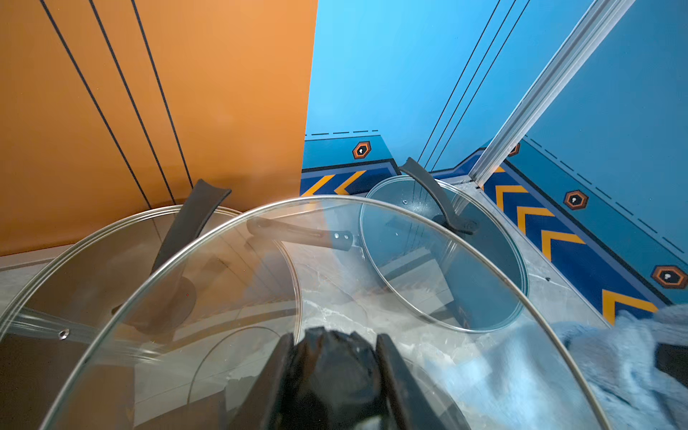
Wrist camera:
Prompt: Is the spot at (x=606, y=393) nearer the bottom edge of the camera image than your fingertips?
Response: Yes.

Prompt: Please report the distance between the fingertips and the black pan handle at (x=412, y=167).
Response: 14.1 inches.

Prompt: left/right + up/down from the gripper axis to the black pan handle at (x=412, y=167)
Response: Right 5.1 inches, down 1.3 inches.

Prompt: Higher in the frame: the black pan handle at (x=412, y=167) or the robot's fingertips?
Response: The black pan handle at (x=412, y=167).

